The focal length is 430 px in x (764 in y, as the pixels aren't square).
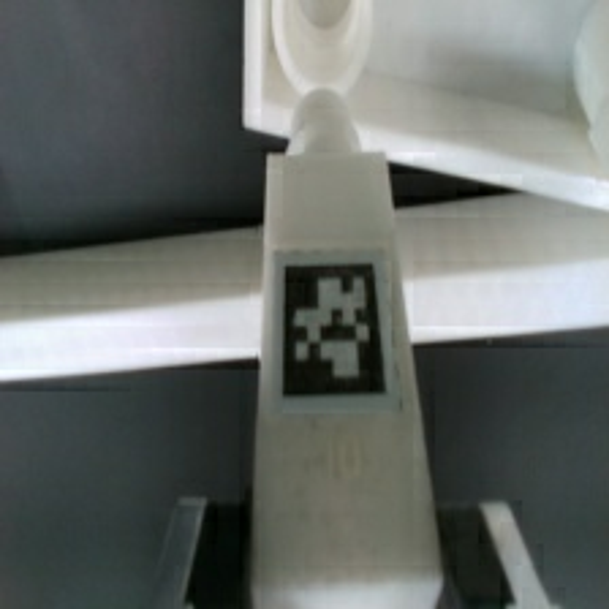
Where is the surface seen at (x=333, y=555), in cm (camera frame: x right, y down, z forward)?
(0.4, 2.2, 6.7)

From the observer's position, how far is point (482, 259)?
7.07 inches

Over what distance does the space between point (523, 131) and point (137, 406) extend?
0.221m

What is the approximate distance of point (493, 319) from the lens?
0.602ft

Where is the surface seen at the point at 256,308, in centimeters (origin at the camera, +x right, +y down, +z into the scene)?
(-2.3, 0.2, 18.9)

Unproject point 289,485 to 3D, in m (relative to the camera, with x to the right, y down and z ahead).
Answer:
(-0.003, 0.017, 0.070)

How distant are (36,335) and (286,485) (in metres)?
0.176

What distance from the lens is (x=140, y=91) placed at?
0.185m

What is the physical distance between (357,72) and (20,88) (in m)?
0.148

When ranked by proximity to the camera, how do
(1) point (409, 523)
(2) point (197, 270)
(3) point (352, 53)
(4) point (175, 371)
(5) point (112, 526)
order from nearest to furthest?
(1) point (409, 523), (3) point (352, 53), (2) point (197, 270), (4) point (175, 371), (5) point (112, 526)

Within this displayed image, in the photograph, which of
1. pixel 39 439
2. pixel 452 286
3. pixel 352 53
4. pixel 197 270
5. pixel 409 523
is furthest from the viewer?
pixel 39 439

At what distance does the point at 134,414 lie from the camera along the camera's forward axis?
263 mm

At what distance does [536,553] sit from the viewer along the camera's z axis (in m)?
0.297

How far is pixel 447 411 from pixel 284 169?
0.606 feet

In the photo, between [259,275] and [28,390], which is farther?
[28,390]

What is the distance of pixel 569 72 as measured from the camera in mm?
170

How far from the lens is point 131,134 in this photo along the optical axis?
193mm

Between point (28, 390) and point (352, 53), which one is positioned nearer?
point (352, 53)

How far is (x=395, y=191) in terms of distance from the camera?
198 mm

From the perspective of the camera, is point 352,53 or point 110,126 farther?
point 110,126

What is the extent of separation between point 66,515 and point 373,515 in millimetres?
307

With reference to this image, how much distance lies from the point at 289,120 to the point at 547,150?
0.320 ft

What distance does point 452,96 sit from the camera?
173mm
